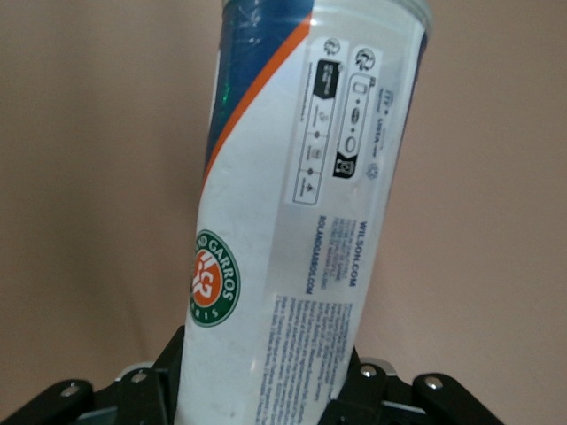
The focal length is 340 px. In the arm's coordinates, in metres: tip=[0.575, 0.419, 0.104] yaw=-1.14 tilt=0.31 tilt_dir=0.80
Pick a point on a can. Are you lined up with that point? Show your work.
Can: pixel (315, 79)
Where the gripper would land: (262, 338)
Offset right in the picture ≈ 0.030 m
Offset up in the picture ≈ 0.082 m
Picture right, in the arm's axes = (cos(yaw), sin(yaw)) = (cos(-1.14), sin(-1.14)) = (0.418, -0.909)
Picture up, in the arm's axes = (-sin(yaw), cos(yaw)) = (0.909, 0.418)
Move = offset right × picture right + offset up × picture up = 0.030 × (0.418, -0.909) + 0.082 × (0.909, 0.418) = (0.087, 0.007) m
Goal = tip + move = (0.575, 0.419) + (0.087, 0.007) = (0.662, 0.426) m
Distance to move = √(0.087² + 0.007²) = 0.087 m
Lined up (within 0.02 m)? 0.087 ≥ 0.02, so no
